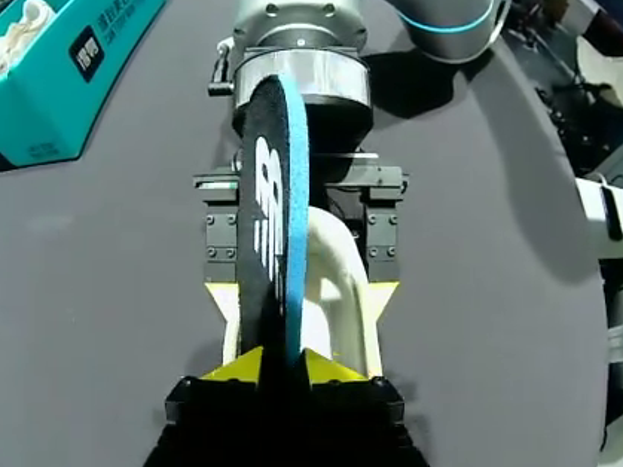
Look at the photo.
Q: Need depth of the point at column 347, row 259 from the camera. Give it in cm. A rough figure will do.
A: 15 cm.
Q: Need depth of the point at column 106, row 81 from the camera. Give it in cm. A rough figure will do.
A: 30 cm.
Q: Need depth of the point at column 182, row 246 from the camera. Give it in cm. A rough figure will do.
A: 25 cm.
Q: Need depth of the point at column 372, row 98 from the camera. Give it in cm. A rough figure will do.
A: 32 cm.
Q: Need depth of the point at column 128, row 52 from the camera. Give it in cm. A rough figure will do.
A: 34 cm.
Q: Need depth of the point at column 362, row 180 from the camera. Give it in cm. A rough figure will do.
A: 18 cm.
